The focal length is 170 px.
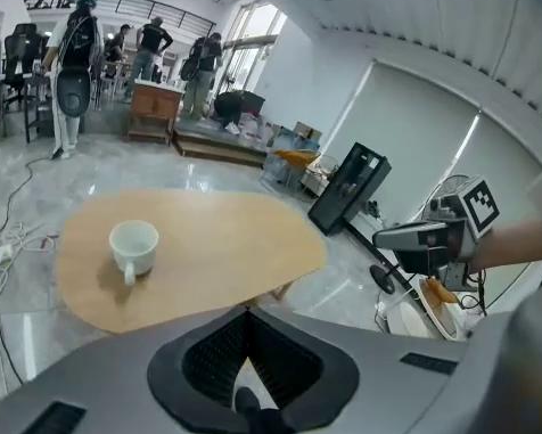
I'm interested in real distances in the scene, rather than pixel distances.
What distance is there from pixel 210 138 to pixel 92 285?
2630 millimetres

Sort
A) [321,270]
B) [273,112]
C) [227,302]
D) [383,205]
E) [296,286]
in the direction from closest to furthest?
[227,302] < [296,286] < [321,270] < [383,205] < [273,112]

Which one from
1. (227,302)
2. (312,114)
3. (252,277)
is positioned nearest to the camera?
(227,302)

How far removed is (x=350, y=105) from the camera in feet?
7.889

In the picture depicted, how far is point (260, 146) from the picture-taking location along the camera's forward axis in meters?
3.175

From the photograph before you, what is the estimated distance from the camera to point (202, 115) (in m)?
3.059

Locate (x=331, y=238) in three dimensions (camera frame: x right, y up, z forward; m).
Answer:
(0.748, -0.262, 2.071)

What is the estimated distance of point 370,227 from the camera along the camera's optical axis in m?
2.321

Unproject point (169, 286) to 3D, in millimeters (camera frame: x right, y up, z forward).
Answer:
(-232, -164, 338)

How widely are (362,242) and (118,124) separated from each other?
3842 mm

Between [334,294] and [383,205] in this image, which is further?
[383,205]

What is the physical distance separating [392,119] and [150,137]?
133.68 inches

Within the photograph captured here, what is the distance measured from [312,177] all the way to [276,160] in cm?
69.5

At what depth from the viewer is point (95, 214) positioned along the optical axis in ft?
1.136

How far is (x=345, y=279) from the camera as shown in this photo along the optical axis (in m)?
1.533

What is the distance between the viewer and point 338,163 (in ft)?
8.893

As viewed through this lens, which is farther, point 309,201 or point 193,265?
point 309,201

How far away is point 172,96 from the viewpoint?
163.5cm

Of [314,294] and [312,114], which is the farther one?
[312,114]

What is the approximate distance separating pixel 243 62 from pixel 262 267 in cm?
607.6

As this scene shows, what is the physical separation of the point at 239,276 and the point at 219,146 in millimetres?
2552

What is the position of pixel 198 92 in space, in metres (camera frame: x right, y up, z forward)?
(-1.281, 2.344, 2.608)

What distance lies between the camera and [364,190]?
1.755 m
